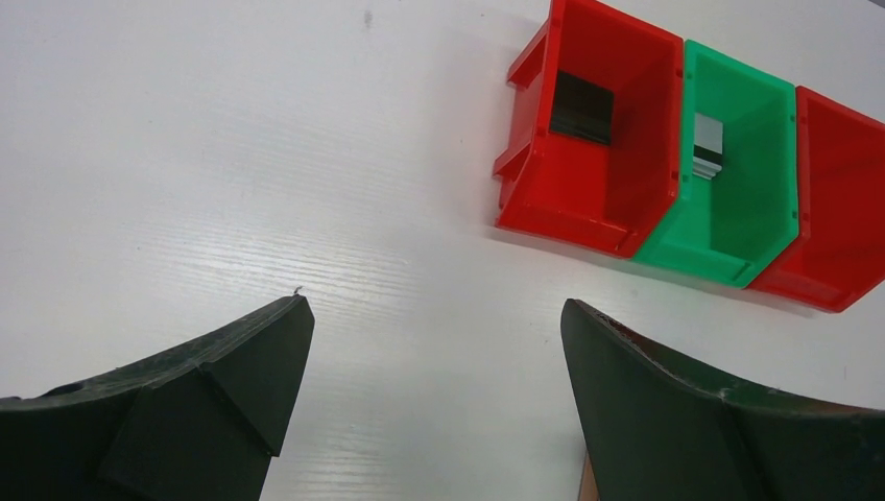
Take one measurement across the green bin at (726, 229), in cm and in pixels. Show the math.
True size ≈ 18.4 cm
Opposite edges: (708, 279), (758, 70)
Size in the image = √((758 - 708)² + (279 - 70)²) = 215 px
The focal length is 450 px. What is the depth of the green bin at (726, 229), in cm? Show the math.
Depth = focal length · true size / size in the image = 450 · 18.4 / 215 = 38.5 cm
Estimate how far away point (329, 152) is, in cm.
33.8
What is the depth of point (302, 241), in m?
0.322
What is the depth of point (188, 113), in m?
0.313
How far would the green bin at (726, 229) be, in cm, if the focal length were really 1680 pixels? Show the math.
Depth = focal length · true size / size in the image = 1680 · 18.4 / 215 = 143.8 cm
